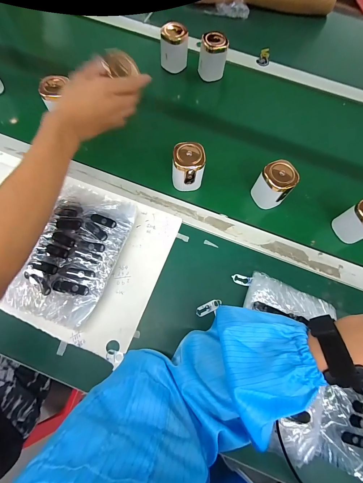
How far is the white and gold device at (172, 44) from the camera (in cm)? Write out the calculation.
Edges: (174, 21), (174, 74)
Actual size: about 12.1 cm
Apparent size = 74 - 21 = 53 px
Focal length: about 250 px
Distance from the camera = focal length * actual size / apparent size = 250 * 12.1 / 53 = 57.1 cm
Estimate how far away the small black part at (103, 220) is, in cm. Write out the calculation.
Edges: (90, 216), (116, 225)
Actual size: about 4.4 cm
Apparent size = sqrt((116 - 90)^2 + (225 - 216)^2) = 28 px
Distance from the camera = focal length * actual size / apparent size = 250 * 4.4 / 28 = 39.3 cm
